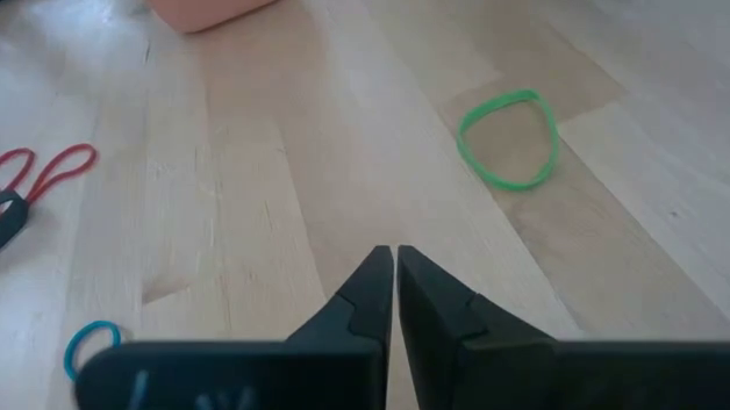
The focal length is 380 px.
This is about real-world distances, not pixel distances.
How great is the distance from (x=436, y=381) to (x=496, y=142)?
0.158m

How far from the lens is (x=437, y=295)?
0.074 m

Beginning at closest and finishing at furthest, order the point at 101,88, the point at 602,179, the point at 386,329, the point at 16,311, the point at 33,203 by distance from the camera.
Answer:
1. the point at 386,329
2. the point at 602,179
3. the point at 16,311
4. the point at 33,203
5. the point at 101,88

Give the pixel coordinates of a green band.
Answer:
[509, 142]

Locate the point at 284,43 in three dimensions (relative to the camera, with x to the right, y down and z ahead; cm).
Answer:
(-6.4, -12.8, 29.9)

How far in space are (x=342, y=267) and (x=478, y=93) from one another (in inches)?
5.15

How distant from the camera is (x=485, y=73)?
0.233 meters

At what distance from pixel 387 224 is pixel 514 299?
6.7cm

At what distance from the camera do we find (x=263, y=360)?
34 millimetres

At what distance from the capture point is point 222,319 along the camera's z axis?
181 millimetres

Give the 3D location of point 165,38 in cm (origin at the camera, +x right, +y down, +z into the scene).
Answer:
(-18.4, -15.3, 34.7)

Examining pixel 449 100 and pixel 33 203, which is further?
pixel 33 203

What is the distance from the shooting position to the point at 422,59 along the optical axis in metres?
0.252

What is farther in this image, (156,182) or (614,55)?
(156,182)

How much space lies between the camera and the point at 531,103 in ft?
0.696

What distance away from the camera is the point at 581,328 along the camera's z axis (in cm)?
14.6

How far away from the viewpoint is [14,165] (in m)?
0.288

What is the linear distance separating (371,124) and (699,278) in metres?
0.169
